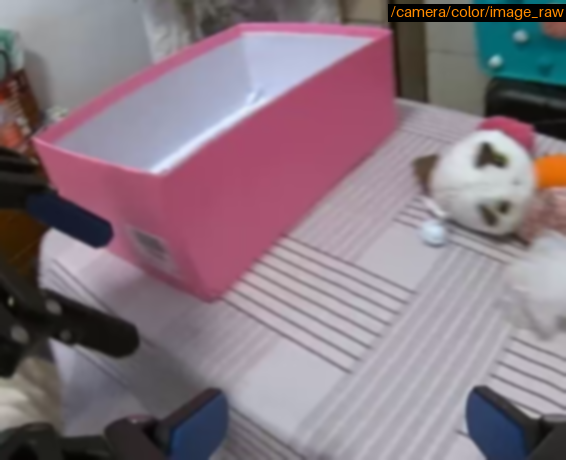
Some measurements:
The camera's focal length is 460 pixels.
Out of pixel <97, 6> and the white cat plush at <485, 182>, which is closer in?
The white cat plush at <485, 182>.
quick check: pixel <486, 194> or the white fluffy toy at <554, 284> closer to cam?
The white fluffy toy at <554, 284>.
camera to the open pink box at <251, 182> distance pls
About 33.4 cm.
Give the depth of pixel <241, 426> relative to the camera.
About 25.9 cm.
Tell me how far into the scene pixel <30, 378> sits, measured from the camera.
About 71.3 cm.
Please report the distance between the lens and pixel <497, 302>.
About 28.8 cm.
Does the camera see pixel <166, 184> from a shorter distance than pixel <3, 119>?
Yes.
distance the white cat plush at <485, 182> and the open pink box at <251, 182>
About 16.2 cm.
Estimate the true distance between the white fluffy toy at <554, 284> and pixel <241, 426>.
About 20.1 cm.
